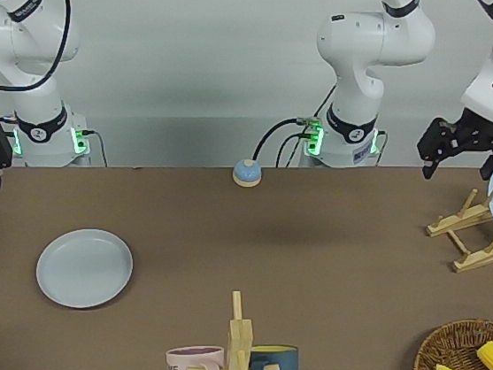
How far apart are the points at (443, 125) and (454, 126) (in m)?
0.017
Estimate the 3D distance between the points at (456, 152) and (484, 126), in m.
0.064
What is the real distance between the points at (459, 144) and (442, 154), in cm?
2.6
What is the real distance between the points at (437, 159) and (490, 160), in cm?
9.6
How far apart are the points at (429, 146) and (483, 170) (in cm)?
13.1
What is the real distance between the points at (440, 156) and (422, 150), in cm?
2.6
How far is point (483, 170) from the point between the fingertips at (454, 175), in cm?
4.4
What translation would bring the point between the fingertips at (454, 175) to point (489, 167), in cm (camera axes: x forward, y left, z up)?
-1.8, -4.4, 0.9
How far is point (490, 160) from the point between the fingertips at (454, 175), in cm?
5.4
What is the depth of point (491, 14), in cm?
66.0
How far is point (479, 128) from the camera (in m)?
0.728
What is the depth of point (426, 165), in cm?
81.7
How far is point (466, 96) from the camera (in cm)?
66.2
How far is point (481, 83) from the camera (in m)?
0.660
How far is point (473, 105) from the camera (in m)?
0.661
